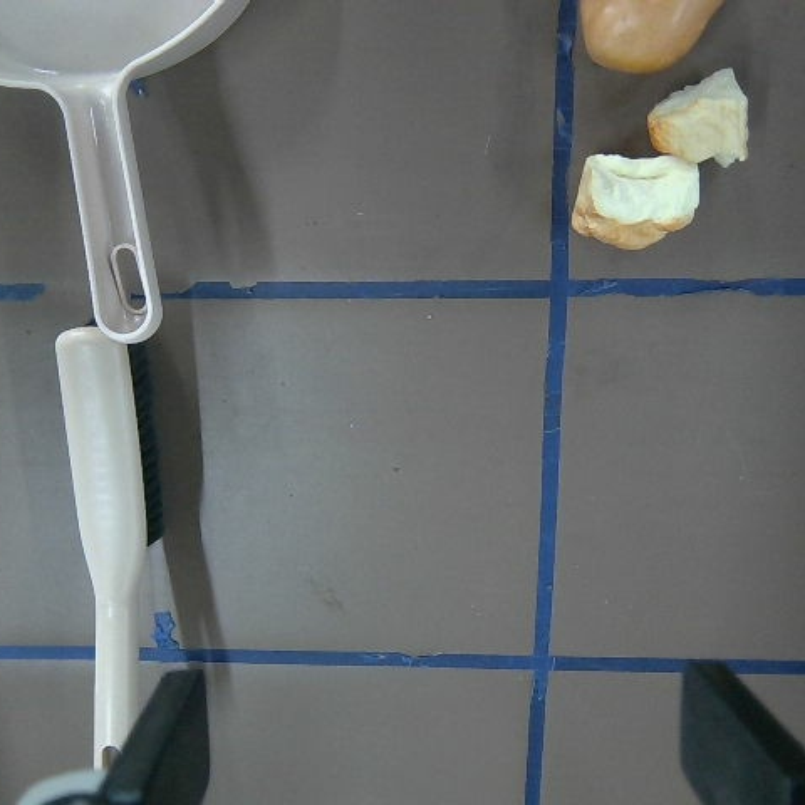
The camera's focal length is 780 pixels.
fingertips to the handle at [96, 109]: 31.8 centimetres.
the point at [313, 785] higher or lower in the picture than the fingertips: Lower.
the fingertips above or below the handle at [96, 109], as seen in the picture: Below.
